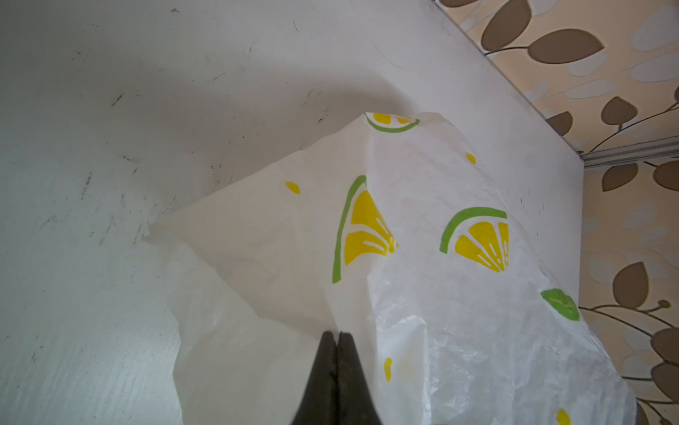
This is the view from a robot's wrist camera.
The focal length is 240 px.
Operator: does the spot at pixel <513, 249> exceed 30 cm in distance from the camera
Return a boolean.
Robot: false
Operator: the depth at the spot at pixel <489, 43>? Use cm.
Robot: 46.2 cm or so.
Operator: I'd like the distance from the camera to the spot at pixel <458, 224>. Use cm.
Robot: I'd say 18.1 cm.
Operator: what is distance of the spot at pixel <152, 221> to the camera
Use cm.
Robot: It's roughly 19.9 cm from the lens.
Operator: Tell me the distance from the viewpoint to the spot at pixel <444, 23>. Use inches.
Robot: Estimated at 15.9 in.
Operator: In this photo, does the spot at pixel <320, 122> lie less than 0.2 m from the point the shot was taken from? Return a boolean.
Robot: false
